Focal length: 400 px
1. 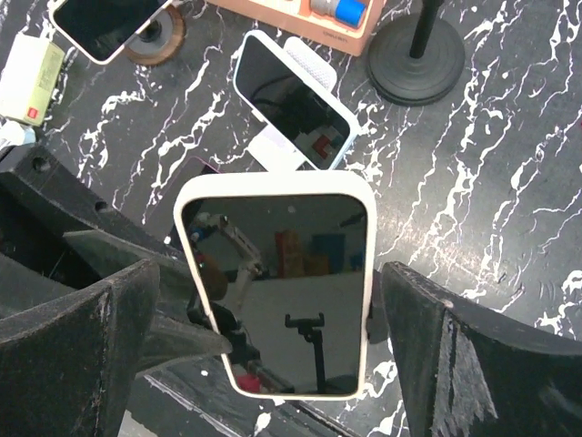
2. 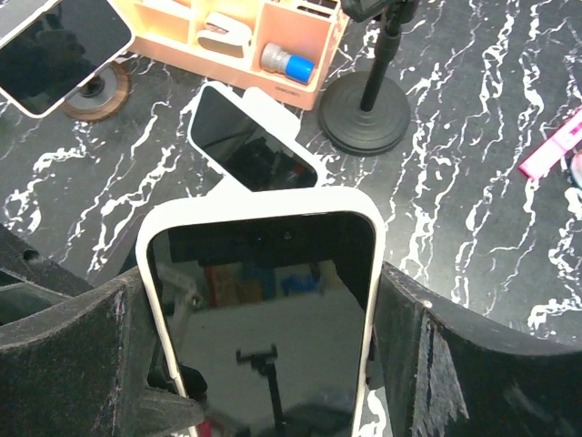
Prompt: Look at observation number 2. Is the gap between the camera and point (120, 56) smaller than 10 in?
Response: No.

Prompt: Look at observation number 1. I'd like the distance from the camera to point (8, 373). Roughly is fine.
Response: ~3 in.

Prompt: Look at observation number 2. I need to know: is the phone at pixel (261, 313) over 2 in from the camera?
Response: Yes.

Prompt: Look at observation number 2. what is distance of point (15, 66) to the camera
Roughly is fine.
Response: ~16 in.

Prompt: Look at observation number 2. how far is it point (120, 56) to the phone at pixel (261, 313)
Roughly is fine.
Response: ~20 in.

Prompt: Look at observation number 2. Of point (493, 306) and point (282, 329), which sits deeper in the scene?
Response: Point (493, 306).

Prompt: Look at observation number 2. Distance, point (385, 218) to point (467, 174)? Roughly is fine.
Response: ~5 in.

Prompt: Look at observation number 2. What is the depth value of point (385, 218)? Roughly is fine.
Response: ~18 in.

